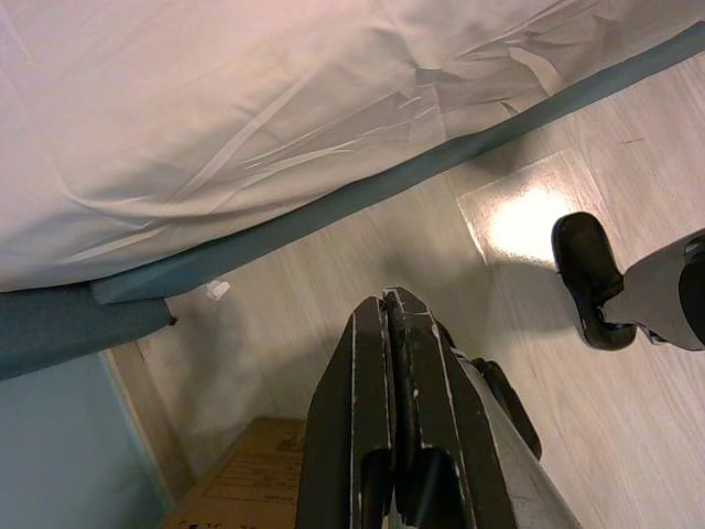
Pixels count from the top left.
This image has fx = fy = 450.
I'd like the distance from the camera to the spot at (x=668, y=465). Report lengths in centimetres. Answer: 63.6 centimetres
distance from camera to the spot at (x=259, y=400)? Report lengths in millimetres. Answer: 738 millimetres
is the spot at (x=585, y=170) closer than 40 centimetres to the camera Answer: no
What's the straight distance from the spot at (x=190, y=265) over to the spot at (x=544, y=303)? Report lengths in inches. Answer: 19.2 inches
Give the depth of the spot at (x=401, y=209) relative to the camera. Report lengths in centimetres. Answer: 66.0 centimetres
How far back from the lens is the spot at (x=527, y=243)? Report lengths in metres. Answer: 0.646 metres
